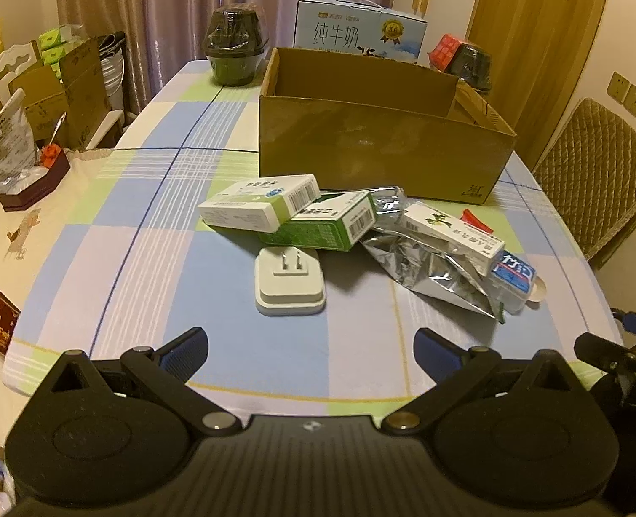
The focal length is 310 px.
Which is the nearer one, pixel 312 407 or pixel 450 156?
pixel 312 407

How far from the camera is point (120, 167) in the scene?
0.391 m

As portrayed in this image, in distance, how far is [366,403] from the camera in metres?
0.241

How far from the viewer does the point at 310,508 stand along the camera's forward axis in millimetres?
38

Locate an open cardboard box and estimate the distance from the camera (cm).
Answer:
(377, 155), 35.6 cm

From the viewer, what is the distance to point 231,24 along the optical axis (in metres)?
0.459

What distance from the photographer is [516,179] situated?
50.4cm

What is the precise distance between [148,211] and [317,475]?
37.7cm

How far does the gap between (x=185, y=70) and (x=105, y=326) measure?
2.248 feet

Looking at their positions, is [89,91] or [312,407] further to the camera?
[89,91]

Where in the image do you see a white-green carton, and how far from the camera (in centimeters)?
(261, 203), 26.4 centimeters

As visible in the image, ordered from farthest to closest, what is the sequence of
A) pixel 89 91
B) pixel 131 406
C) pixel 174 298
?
pixel 89 91
pixel 174 298
pixel 131 406

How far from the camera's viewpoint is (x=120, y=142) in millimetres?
428

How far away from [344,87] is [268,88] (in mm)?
216

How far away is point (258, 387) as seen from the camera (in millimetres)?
239

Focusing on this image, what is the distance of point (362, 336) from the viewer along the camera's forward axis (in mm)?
280

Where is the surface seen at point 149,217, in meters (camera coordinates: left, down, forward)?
(0.205, -0.049, 0.337)

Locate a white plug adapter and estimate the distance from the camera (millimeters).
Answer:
(290,283), 273 millimeters

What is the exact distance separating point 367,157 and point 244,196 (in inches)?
6.22

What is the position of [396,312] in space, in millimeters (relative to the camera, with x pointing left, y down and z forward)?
(-79, 53, 301)

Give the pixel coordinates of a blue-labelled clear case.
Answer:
(514,279)

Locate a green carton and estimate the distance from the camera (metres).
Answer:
(322, 229), 0.259 metres

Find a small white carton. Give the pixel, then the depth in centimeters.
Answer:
[452,237], 30.8 centimeters
